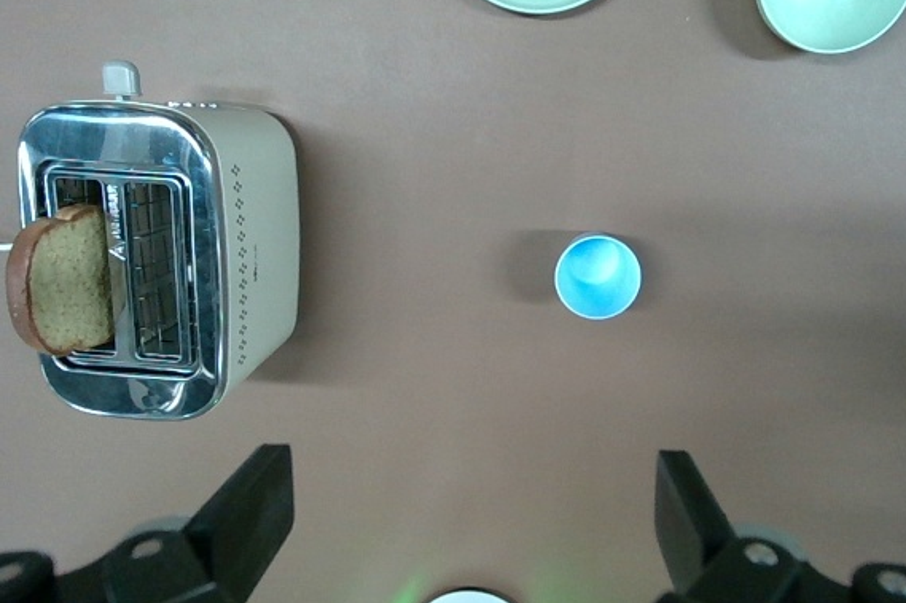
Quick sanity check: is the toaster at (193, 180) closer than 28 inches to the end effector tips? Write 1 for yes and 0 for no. 1
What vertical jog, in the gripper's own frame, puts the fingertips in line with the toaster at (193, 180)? 3.5 inches up
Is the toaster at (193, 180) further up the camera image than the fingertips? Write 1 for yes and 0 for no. 1
